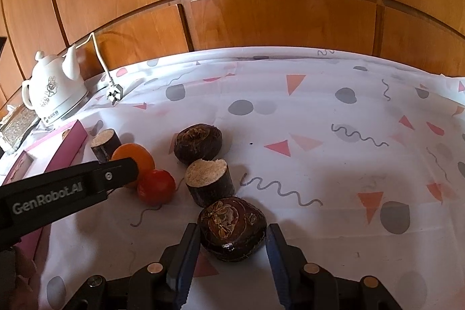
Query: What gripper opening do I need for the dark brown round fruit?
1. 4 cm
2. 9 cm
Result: 1. 4 cm
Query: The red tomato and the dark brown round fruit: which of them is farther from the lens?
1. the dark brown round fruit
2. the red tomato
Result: 2. the red tomato
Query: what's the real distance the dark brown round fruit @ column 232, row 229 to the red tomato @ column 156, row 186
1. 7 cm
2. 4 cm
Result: 1. 7 cm
